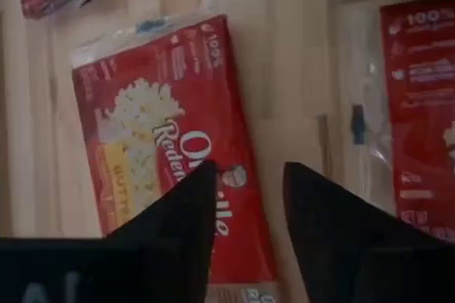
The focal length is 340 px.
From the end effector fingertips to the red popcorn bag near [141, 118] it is 9.6 cm.
